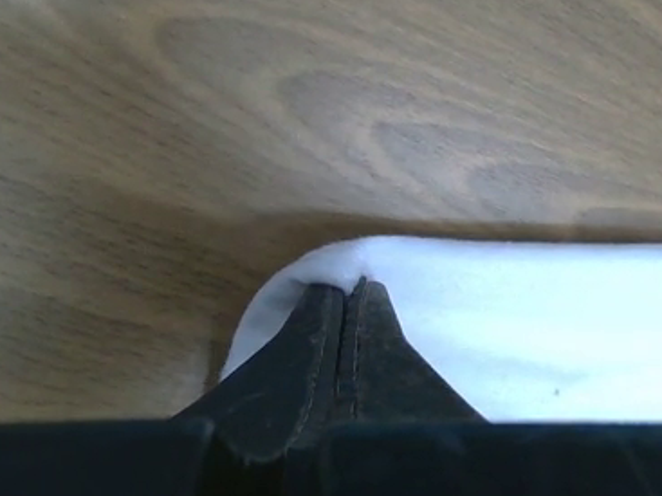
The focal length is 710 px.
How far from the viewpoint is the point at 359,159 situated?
15.7cm

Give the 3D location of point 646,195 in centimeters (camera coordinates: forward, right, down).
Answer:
(18.5, 8.6, -1.4)

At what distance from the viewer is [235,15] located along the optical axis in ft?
0.459

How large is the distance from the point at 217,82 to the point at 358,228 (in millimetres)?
45

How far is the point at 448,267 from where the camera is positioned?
16.3 cm

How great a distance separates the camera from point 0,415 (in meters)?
0.082

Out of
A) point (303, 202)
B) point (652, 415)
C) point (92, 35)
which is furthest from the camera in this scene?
point (303, 202)

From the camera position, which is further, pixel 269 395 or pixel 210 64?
pixel 210 64

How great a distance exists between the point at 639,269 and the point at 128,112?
131 millimetres

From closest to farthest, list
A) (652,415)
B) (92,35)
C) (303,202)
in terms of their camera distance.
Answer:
1. (652,415)
2. (92,35)
3. (303,202)

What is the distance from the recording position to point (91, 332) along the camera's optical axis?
149 mm

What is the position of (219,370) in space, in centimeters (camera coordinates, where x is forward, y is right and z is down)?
(15.5, -2.4, 2.6)

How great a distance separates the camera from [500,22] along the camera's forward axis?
0.519ft

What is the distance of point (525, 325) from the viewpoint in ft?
0.362

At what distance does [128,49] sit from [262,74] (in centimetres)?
2.6

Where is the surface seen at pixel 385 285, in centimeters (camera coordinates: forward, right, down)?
(16.0, 1.2, 0.8)

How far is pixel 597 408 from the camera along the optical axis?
0.257 feet

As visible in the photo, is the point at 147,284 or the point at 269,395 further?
the point at 147,284

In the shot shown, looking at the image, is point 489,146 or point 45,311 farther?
point 489,146

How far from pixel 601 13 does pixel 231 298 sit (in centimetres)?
11.2

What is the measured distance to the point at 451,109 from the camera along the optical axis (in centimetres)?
16.0

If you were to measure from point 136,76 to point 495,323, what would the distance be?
0.270ft

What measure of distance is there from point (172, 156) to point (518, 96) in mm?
82
